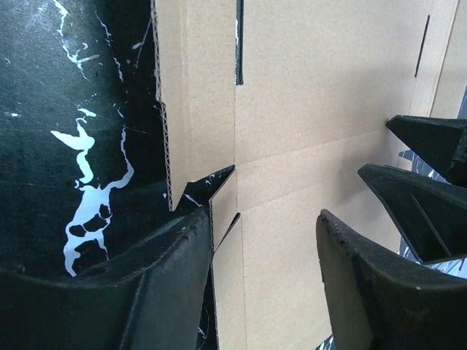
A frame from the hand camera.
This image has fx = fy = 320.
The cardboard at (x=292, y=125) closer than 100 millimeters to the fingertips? yes
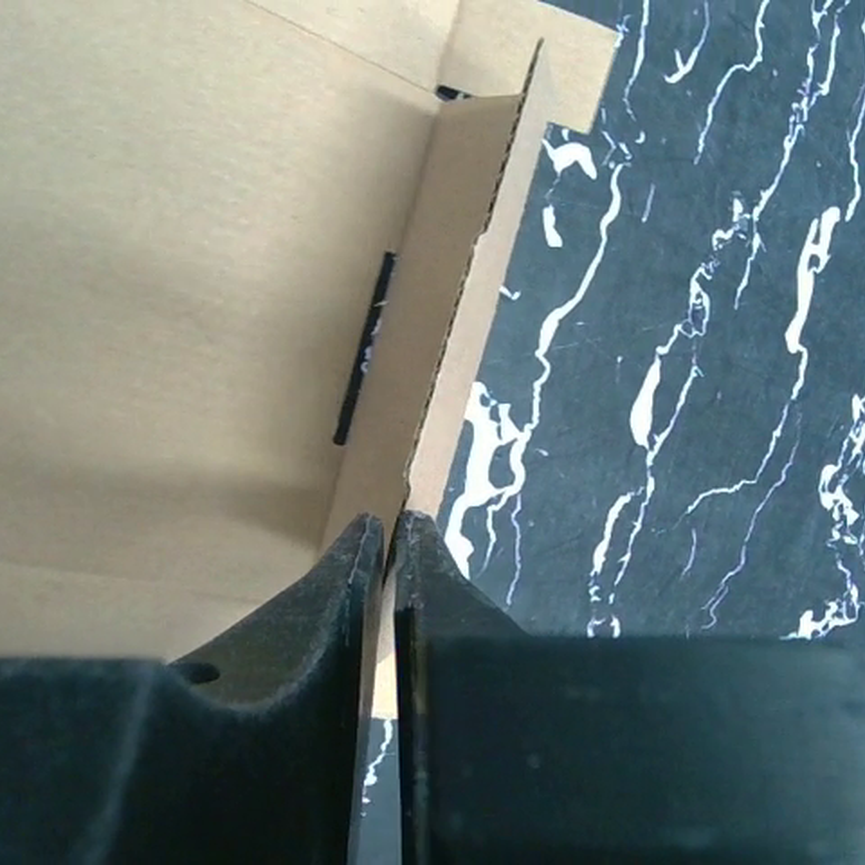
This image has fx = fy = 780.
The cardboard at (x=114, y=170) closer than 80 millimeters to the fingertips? no
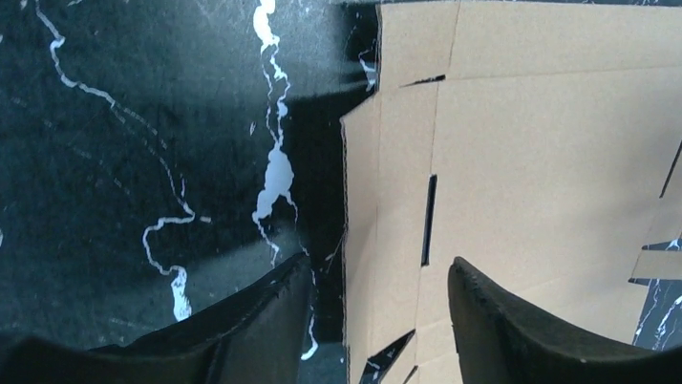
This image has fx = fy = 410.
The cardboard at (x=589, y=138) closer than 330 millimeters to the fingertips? yes
